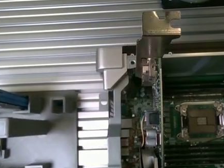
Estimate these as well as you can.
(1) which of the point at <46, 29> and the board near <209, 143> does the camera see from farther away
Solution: the point at <46, 29>
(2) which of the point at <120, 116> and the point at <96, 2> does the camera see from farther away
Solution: the point at <96, 2>
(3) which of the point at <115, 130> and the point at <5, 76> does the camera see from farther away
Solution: the point at <5, 76>
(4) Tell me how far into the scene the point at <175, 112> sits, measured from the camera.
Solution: 389 millimetres
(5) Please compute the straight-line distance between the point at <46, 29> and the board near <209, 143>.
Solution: 431 millimetres
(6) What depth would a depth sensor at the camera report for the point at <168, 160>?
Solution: 366 millimetres
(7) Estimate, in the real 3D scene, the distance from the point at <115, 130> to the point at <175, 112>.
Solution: 181 millimetres
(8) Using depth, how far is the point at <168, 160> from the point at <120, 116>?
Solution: 172 millimetres
